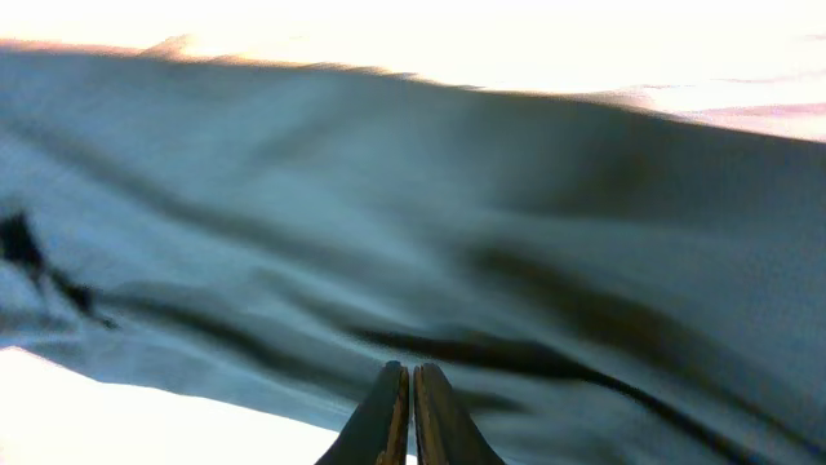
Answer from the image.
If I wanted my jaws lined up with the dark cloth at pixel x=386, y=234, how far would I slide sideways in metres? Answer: left 0.009 meters
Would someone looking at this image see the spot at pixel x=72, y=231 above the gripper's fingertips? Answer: yes
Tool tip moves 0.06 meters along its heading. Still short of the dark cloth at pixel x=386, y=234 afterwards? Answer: yes
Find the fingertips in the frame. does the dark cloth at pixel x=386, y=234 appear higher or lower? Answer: higher
